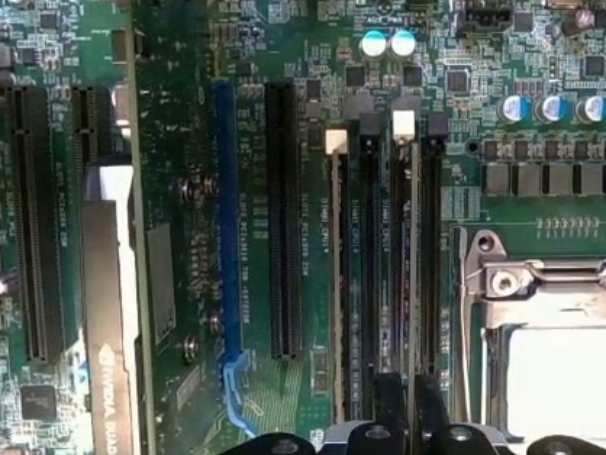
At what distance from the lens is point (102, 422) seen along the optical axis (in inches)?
5.19

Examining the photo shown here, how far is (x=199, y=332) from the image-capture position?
0.536ft

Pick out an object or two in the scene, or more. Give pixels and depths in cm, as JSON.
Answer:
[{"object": "green motherboard", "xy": [582, 36], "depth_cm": 17.8}]

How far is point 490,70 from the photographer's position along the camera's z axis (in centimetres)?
18.1

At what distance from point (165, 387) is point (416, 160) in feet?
0.326

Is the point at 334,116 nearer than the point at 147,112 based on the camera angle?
No

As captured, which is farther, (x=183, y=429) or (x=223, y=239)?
(x=223, y=239)

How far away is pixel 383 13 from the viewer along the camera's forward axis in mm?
183

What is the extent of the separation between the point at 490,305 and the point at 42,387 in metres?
0.156

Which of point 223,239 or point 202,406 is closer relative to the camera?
point 202,406

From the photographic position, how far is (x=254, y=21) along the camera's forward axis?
0.613 ft

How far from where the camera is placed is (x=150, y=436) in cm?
13.0

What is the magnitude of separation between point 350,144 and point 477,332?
0.077 metres

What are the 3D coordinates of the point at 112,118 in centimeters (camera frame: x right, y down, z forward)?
(-6.2, -3.6, 19.4)

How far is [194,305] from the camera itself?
0.520 feet

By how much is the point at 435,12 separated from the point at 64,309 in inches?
6.26

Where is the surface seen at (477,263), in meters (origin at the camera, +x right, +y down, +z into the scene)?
(0.059, 0.012, 0.188)

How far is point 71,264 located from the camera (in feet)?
0.659
